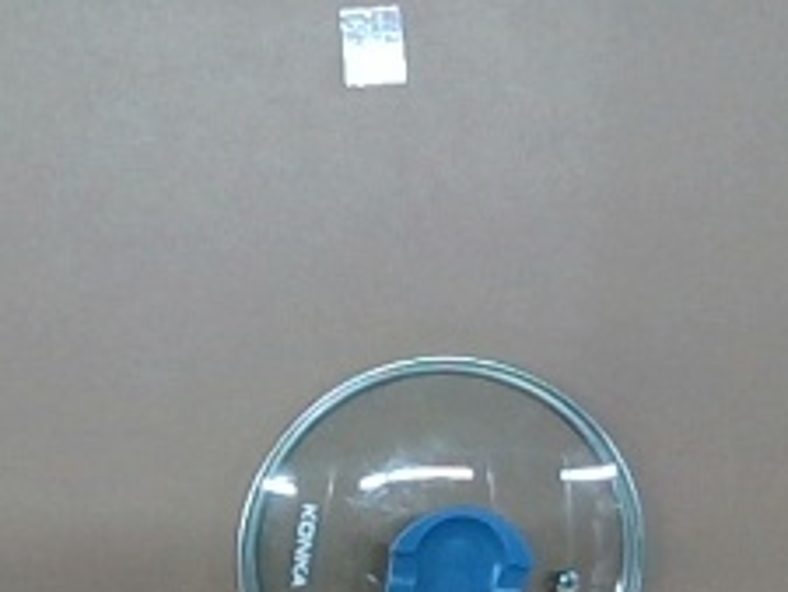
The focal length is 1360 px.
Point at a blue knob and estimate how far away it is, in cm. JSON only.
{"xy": [460, 565], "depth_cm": 53.5}
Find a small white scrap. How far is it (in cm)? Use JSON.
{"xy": [372, 57], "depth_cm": 54.9}
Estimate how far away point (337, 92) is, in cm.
55.0
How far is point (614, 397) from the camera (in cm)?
57.2
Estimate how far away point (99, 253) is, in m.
0.56
